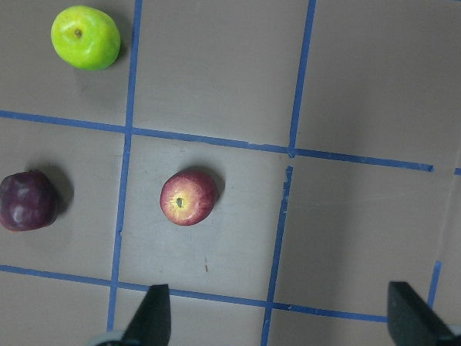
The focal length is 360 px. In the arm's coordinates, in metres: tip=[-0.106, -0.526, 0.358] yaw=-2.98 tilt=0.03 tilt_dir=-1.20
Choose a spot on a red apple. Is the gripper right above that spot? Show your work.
Red apple: pixel (188, 198)
Where the gripper would land: (261, 181)
Gap right in the image ≈ -0.096 m
Gap up in the image ≈ -0.012 m
Image right, in the arm's axes = (cos(yaw), sin(yaw)) = (cos(-2.98), sin(-2.98)) = (-0.987, -0.161)
Image up, in the arm's axes = (-sin(yaw), cos(yaw)) = (0.161, -0.987)
Move = gap right × image right + gap up × image up = -0.096 × (-0.987, -0.161) + (-0.012) × (0.161, -0.987) = (0.093, 0.027) m
Goal = tip + move = (-0.106, -0.526) + (0.093, 0.027) = (-0.013, -0.499) m
Length of the move = √(0.093² + 0.027²) = 0.097 m
Lined up (within 0.02 m)? 0.097 ≥ 0.02, so no
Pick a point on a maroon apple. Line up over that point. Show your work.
Maroon apple: pixel (27, 201)
Where the gripper would land: (261, 181)
Gap right in the image ≈ -0.312 m
Gap up in the image ≈ -0.012 m
Image right, in the arm's axes = (cos(yaw), sin(yaw)) = (cos(-2.98), sin(-2.98)) = (-0.987, -0.161)
Image up, in the arm's axes = (-sin(yaw), cos(yaw)) = (0.161, -0.987)
Move = gap right × image right + gap up × image up = -0.312 × (-0.987, -0.161) + (-0.012) × (0.161, -0.987) = (0.306, 0.062) m
Goal = tip + move = (-0.106, -0.526) + (0.306, 0.062) = (0.200, -0.464) m
Length of the move = √(0.306² + 0.062²) = 0.312 m
Lined up already (within 0.02 m)? 0.312 ≥ 0.02, so no
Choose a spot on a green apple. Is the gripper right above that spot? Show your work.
Green apple: pixel (85, 36)
Where the gripper would land: (261, 181)
Gap right in the image ≈ -0.213 m
Gap up in the image ≈ 0.196 m
Image right, in the arm's axes = (cos(yaw), sin(yaw)) = (cos(-2.98), sin(-2.98)) = (-0.987, -0.161)
Image up, in the arm's axes = (-sin(yaw), cos(yaw)) = (0.161, -0.987)
Move = gap right × image right + gap up × image up = -0.213 × (-0.987, -0.161) + 0.196 × (0.161, -0.987) = (0.242, -0.159) m
Goal = tip + move = (-0.106, -0.526) + (0.242, -0.159) = (0.136, -0.685) m
Length of the move = √(0.242² + (-0.159)²) = 0.290 m
Lined up (within 0.02 m)? 0.290 ≥ 0.02, so no
